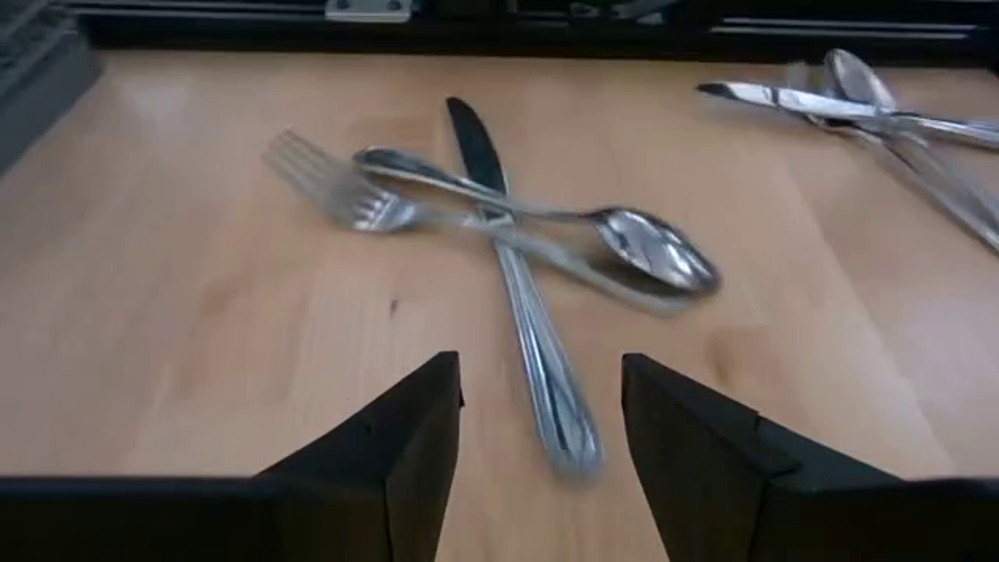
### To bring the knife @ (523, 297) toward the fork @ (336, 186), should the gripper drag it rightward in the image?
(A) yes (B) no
(B) no

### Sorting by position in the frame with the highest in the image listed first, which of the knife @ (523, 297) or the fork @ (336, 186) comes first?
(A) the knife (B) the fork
(B) the fork

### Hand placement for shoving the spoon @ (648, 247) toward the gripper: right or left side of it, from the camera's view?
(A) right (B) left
(A) right

